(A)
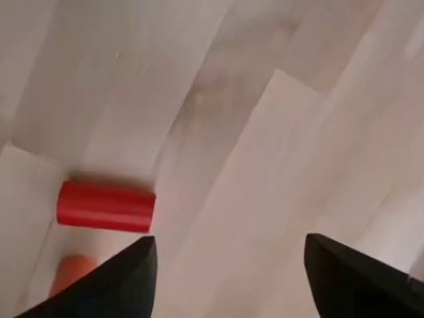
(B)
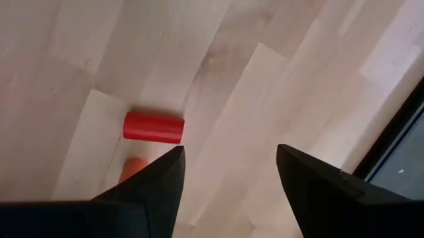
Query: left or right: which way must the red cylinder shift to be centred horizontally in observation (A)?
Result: right
